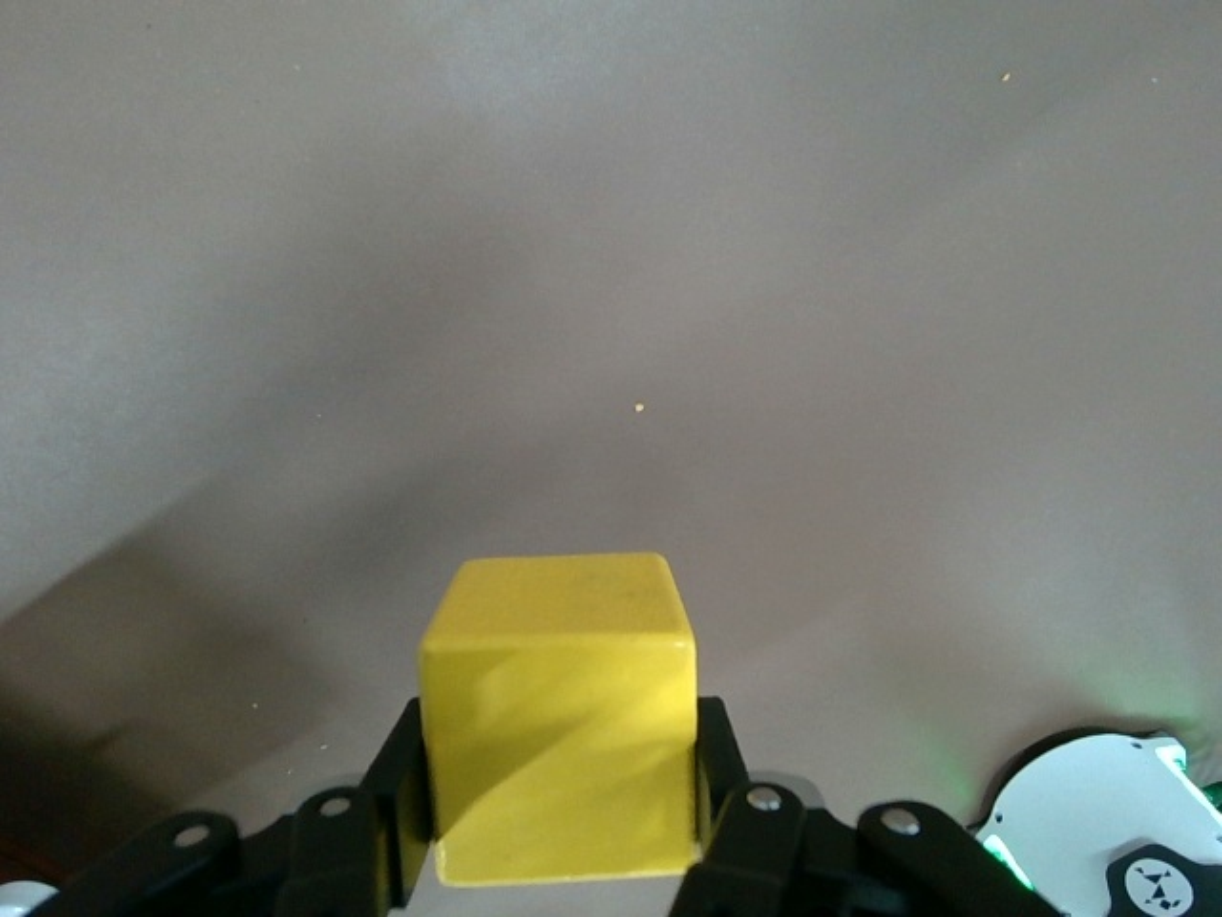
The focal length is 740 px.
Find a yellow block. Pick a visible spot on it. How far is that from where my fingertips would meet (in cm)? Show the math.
Where the fingertips would meet: at (567, 730), depth ~ 16.4 cm
Yellow block: at (558, 660), depth ~ 13.1 cm
Ahead = object depth - fingertip depth = 13.1 - 16.4 = -3.3 cm
Right of the fingertips ~ 0.1 cm
Down from the fingertips ~ -2.5 cm
Distance = sqrt(ahead**2 + right**2 + down**2) = sqrt((-3.3)**2 + 0.1**2 + (-2.5)**2) = 4.1 cm
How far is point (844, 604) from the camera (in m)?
0.511
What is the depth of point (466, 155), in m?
0.351
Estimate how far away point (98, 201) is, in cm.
33.3
